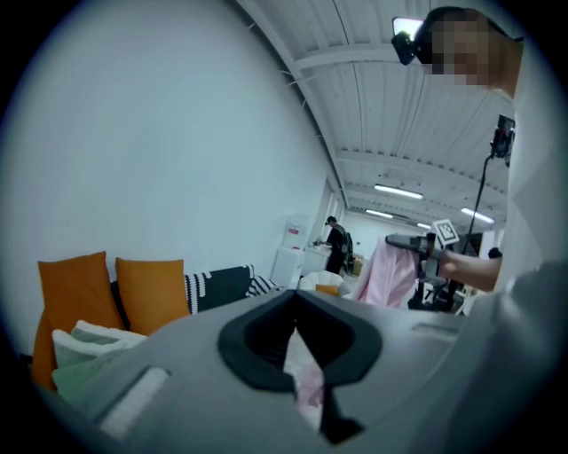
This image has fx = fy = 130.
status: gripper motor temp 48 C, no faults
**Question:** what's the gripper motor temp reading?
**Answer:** 48 C

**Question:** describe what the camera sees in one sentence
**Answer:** A fisheye view of a white-walled room with a gripper over a grey surface, cushions and folded fabric on the left, and a person on the right holding pink cloth with a handheld device.

**Question:** Figure out whether the point at (329, 178) or the point at (358, 238) is nearer the camera.
**Answer:** the point at (329, 178)

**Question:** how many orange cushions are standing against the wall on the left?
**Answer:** Two

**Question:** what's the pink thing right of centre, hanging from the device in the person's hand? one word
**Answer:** Cloth

**Question:** From where this photo was taken, how far away is the cloth at (390, 270)? (in m)
**Answer:** 0.3 m

